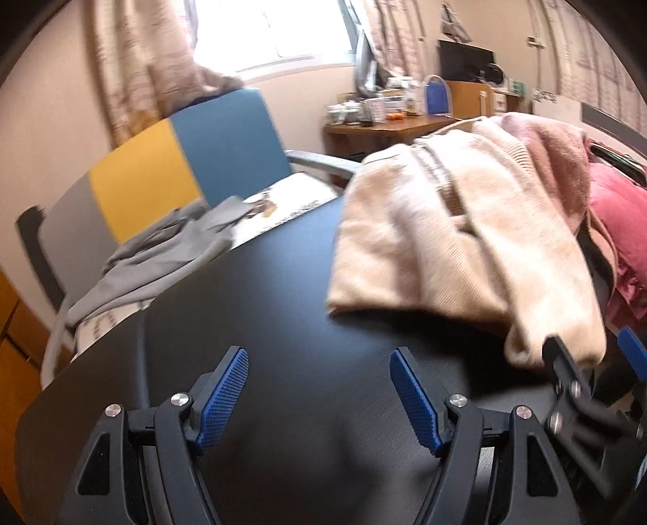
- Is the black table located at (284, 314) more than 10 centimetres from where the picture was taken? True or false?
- true
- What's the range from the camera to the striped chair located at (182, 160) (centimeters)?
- The camera is separated from the striped chair located at (182, 160) by 73.6 centimetres.
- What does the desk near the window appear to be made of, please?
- Wood
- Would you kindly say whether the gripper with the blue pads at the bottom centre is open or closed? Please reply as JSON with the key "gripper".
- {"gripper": "open"}
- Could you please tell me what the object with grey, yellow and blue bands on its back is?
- A chair
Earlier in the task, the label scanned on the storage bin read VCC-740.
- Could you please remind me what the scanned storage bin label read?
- VCC-740
